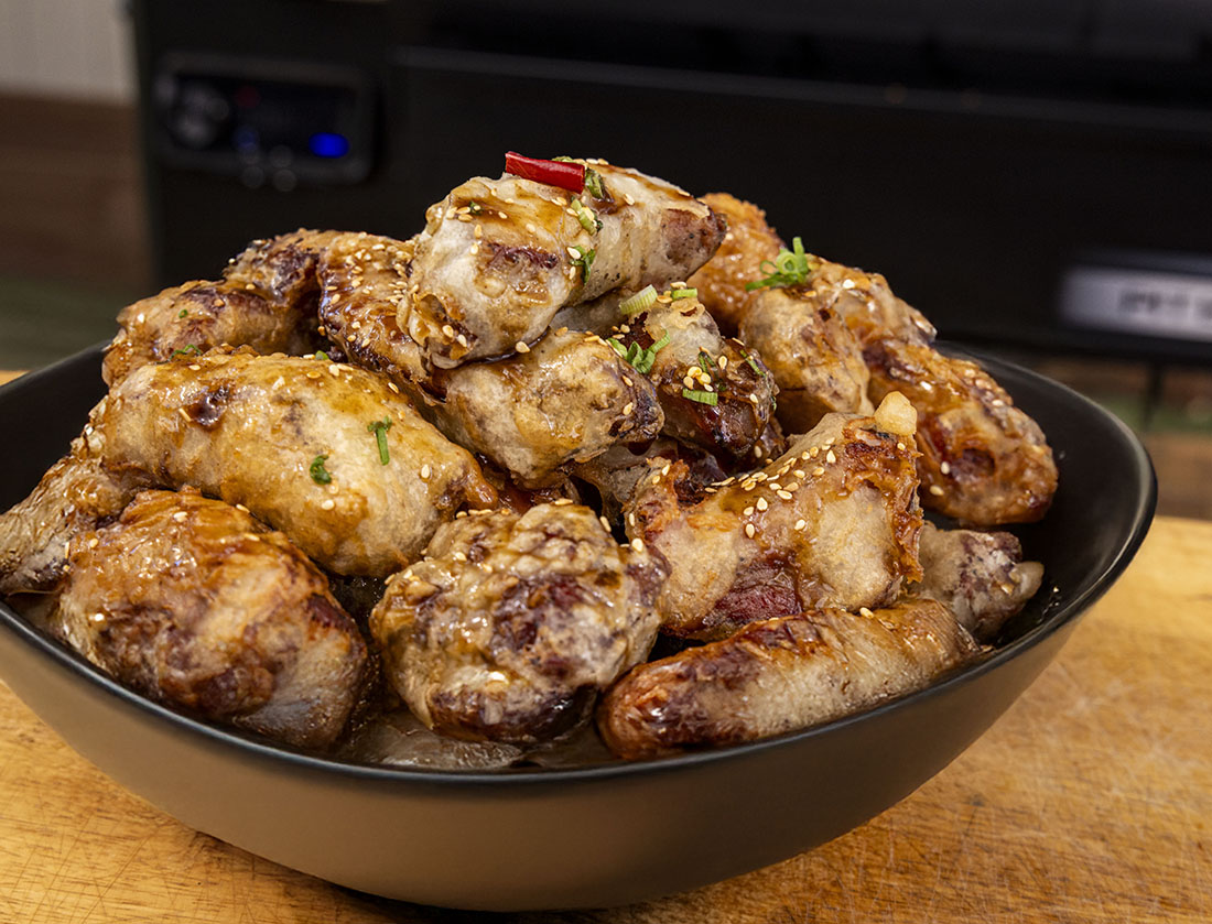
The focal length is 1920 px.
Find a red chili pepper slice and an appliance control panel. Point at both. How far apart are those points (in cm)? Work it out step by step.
Red chili pepper slice: at (547, 171), depth ~ 42.2 cm
Appliance control panel: at (264, 119), depth ~ 96.9 cm
Difference in the image plane ~ 19.3 cm
Depth difference = 96.9 - 42.2 = 54.7 cm
Total distance = sqrt(difference in the image plane**2 + depth difference**2) = sqrt(19.3**2 + 54.7**2) = 58.0 cm
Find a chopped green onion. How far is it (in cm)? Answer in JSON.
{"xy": [786, 268], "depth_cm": 47.8}
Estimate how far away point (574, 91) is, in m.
0.93
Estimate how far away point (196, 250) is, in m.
1.03
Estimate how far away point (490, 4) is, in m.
0.94
